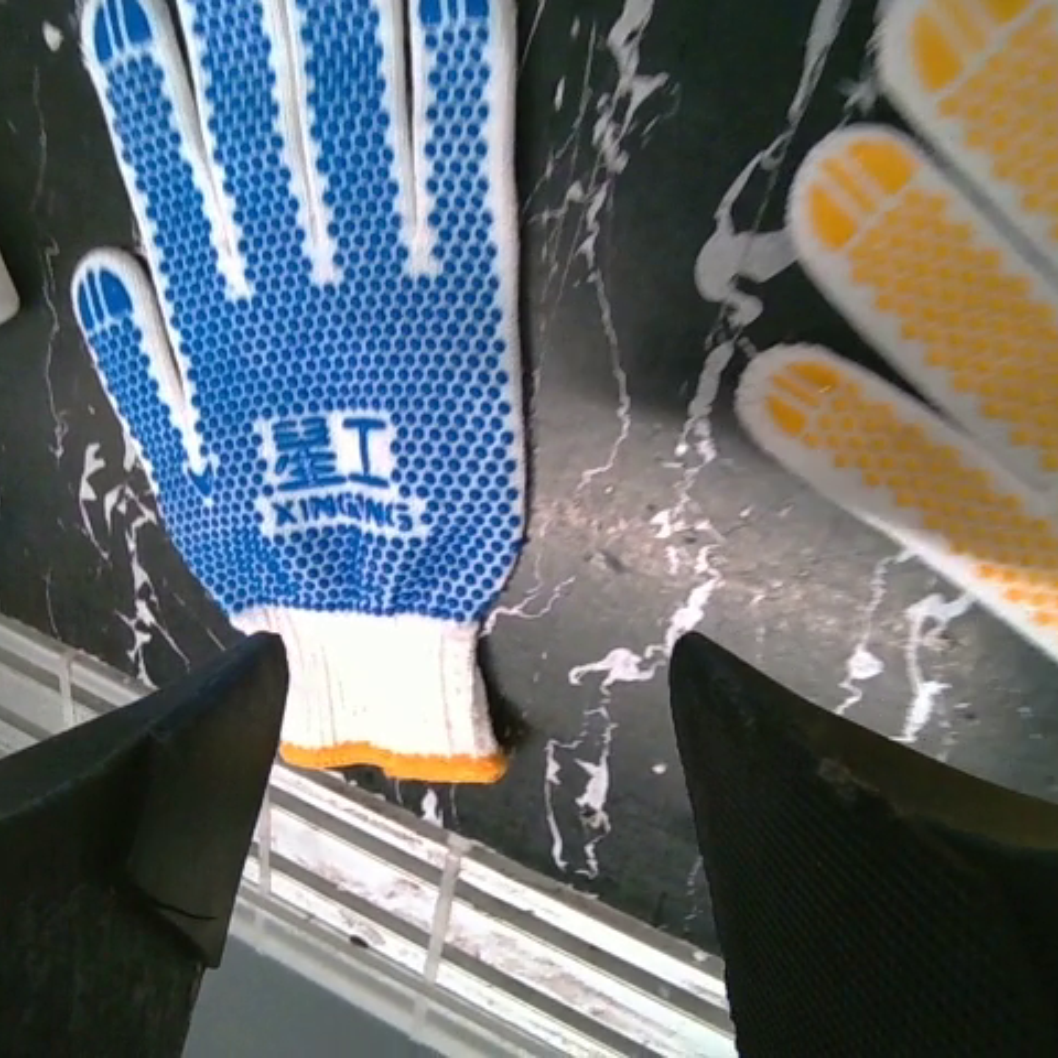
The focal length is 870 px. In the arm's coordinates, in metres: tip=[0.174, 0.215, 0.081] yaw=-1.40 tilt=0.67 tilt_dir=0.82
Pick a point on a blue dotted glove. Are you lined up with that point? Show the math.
Blue dotted glove: at (311, 384)
Where the gripper would land if it went straight down: (606, 533)
Error right in the picture: about -0.077 m
Error up in the picture: about 0.031 m
Picture right, in the arm's axes = (cos(yaw), sin(yaw)) = (cos(-1.40), sin(-1.40)) = (0.170, -0.985)
Picture up, in the arm's axes = (-sin(yaw), cos(yaw)) = (0.985, 0.170)
Move = error right * picture right + error up * picture up = -0.077 * (0.170, -0.985) + 0.031 * (0.985, 0.170) = (0.017, 0.081) m
Goal = tip + move = (0.174, 0.215) + (0.017, 0.081) = (0.191, 0.296) m
Length of the move = sqrt(0.017^2 + 0.081^2) = 0.083 m
Lined up (within 0.02 m)? 0.083 >= 0.02, so no
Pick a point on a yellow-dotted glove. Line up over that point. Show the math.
Yellow-dotted glove: at (1028, 296)
Where the gripper would land if it went straight down: (606, 533)
Error right in the picture: about 0.078 m
Error up in the picture: about 0.059 m
Picture right, in the arm's axes = (cos(yaw), sin(yaw)) = (cos(-1.40), sin(-1.40)) = (0.170, -0.985)
Picture up, in the arm's axes = (-sin(yaw), cos(yaw)) = (0.985, 0.170)
Move = error right * picture right + error up * picture up = 0.078 * (0.170, -0.985) + 0.059 * (0.985, 0.170) = (0.071, -0.067) m
Goal = tip + move = (0.174, 0.215) + (0.071, -0.067) = (0.245, 0.148) m
Length of the move = sqrt(0.071^2 + (-0.067)^2) = 0.098 m
Lined up already (within 0.02 m)? 0.098 >= 0.02, so no
